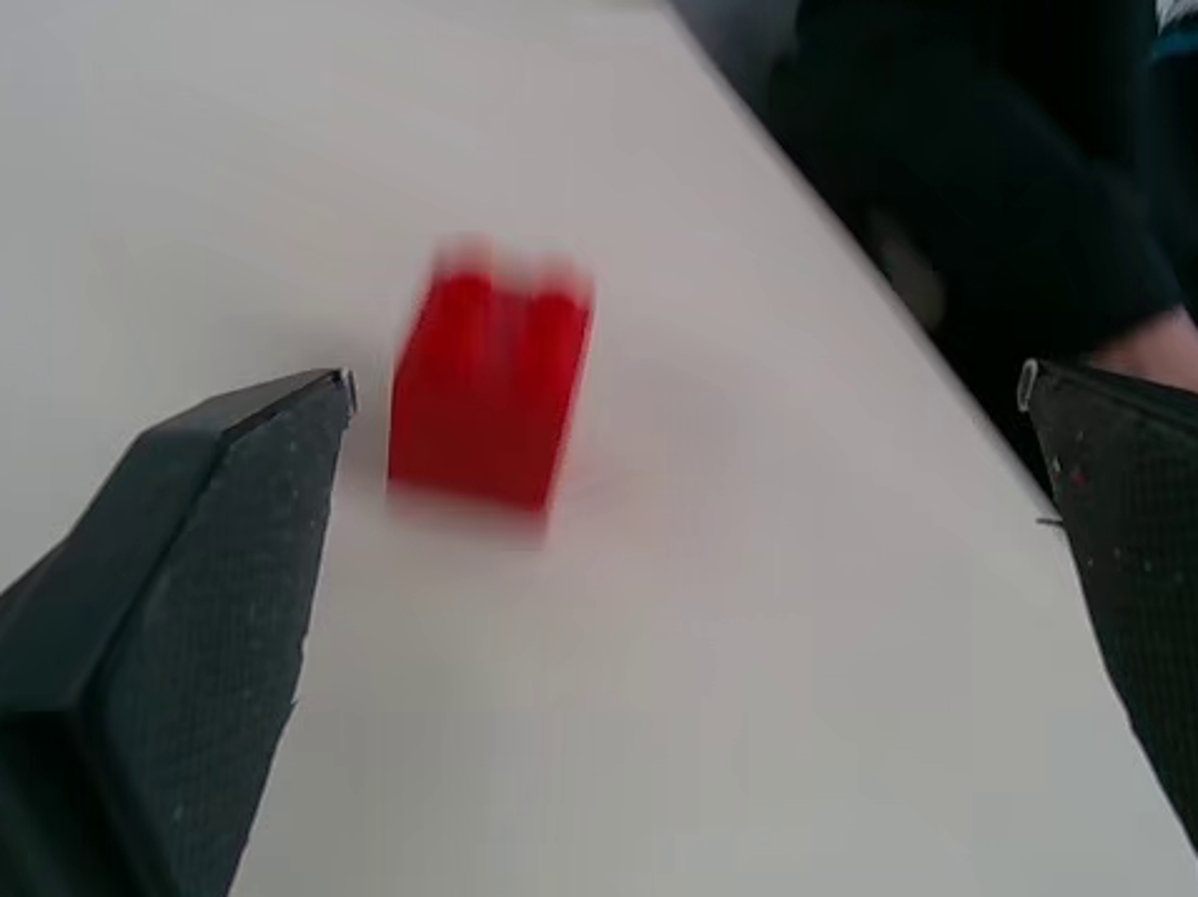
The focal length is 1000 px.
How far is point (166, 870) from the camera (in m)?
0.064
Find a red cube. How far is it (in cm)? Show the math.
Pixel: (492, 362)
Edge pixels: (462, 494), (507, 281)
Apparent span = √((507 − 462)² + (494 − 281)²) = 218 px
True span ≈ 4.0 cm
Depth = focal length × true span / apparent span = 1000 × 4.0 / 218 = 18.3 cm
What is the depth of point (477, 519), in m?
0.189
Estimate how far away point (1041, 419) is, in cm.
10.1
